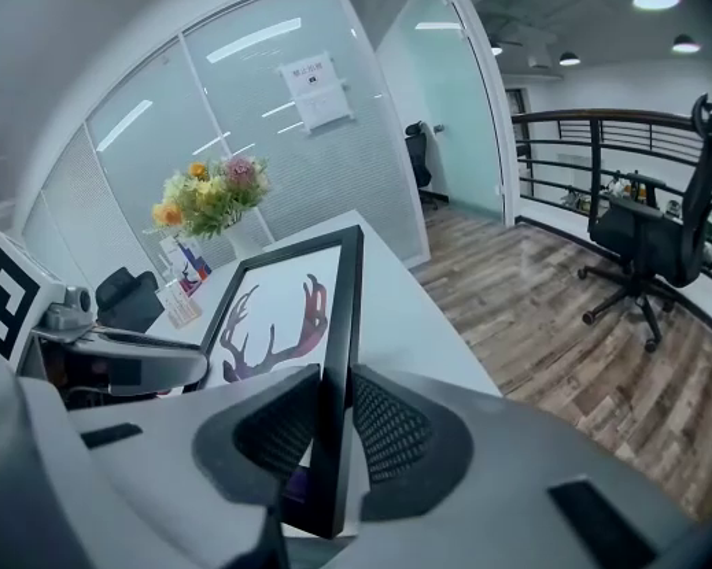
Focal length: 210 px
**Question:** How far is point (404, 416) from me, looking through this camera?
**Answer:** 72 mm

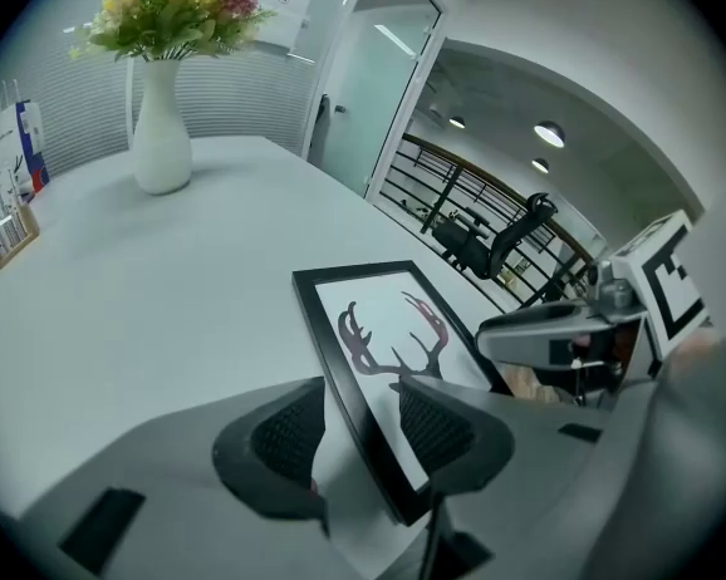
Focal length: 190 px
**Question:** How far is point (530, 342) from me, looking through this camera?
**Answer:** 105 mm

